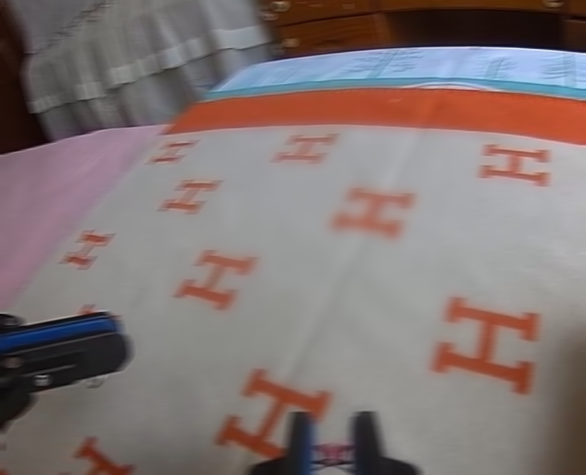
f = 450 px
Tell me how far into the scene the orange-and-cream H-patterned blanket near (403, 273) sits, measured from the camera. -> 0.237 meters
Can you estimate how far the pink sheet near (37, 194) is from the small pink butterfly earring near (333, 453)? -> 1.032 meters
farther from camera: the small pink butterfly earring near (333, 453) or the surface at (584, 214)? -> The surface at (584, 214)
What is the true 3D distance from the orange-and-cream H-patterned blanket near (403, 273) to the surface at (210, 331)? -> 0.115 meters
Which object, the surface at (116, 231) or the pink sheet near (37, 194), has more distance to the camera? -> The pink sheet near (37, 194)
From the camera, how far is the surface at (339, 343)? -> 0.216 meters
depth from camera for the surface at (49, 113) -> 2.089 meters
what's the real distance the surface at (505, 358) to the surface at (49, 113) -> 2.488 meters
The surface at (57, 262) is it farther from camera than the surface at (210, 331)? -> Yep
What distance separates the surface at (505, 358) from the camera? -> 0.179 meters
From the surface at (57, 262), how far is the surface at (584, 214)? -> 0.436 meters
